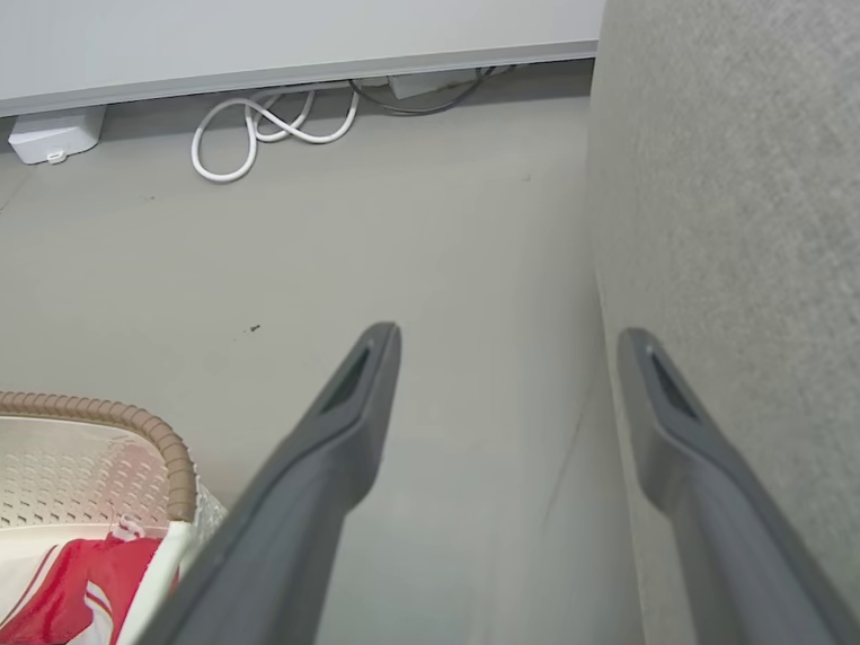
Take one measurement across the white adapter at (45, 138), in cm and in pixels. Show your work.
True span ≈ 10.3 cm
Edges: (9, 143), (101, 131)
Span in the image = √((101 - 9)² + (143 - 131)²) = 93 px
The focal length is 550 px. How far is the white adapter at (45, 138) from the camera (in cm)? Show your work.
Depth = focal length × true span / span in the image = 550 × 10.3 / 93 = 60.9 cm
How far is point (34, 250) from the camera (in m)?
0.563
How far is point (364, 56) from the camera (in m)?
0.600
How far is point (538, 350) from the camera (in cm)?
46.4
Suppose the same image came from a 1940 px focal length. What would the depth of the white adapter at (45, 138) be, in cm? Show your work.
Depth = focal length × true span / span in the image = 1940 × 10.3 / 93 = 214.9 cm
